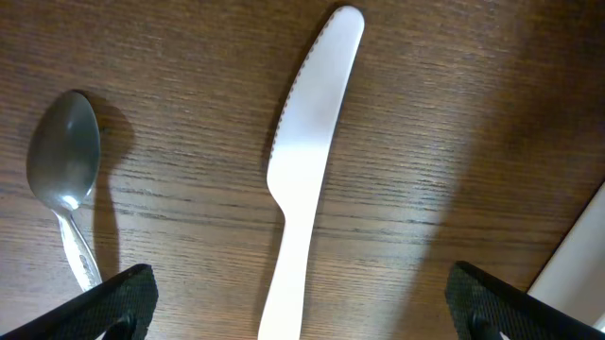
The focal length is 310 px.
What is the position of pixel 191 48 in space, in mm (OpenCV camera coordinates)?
(-38, -42, 104)

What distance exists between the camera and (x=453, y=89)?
0.112 m

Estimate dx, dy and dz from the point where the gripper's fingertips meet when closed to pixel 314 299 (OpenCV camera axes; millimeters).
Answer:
(7, 33, 64)

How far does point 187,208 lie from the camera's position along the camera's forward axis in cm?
13.3

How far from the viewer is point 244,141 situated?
119 millimetres

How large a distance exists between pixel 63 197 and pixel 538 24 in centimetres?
17.8

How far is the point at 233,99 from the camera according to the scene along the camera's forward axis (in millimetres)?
112

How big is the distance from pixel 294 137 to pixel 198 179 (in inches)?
1.73

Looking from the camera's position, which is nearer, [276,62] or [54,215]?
[276,62]

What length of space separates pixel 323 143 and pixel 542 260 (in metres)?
0.126

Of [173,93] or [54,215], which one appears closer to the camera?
[173,93]

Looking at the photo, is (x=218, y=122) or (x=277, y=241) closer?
(x=218, y=122)

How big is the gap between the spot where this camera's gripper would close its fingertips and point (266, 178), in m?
0.046

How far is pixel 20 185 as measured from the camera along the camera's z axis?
12.7cm

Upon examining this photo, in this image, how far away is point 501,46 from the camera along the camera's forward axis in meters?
0.106

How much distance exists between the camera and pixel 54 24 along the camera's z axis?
0.329ft

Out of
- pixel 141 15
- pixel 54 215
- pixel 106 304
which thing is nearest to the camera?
pixel 106 304

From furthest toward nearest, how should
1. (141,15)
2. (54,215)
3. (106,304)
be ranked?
1. (54,215)
2. (141,15)
3. (106,304)

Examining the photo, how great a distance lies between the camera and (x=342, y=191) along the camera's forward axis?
13.0cm

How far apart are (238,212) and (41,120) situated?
8.1cm

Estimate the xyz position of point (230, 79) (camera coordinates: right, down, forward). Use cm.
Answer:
(-2.6, -3.2, 10.9)

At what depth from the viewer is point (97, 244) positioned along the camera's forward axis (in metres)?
0.141

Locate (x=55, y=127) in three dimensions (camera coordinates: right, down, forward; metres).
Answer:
(-0.088, -0.016, 0.108)

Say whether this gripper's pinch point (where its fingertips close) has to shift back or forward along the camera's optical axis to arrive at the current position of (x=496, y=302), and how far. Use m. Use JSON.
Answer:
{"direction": "back", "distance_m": 0.023}

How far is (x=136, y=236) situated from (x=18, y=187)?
0.051 metres

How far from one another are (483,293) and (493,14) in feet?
0.290

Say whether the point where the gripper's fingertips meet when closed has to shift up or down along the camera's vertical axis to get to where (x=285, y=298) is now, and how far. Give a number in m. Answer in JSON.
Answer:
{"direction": "down", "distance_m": 0.032}
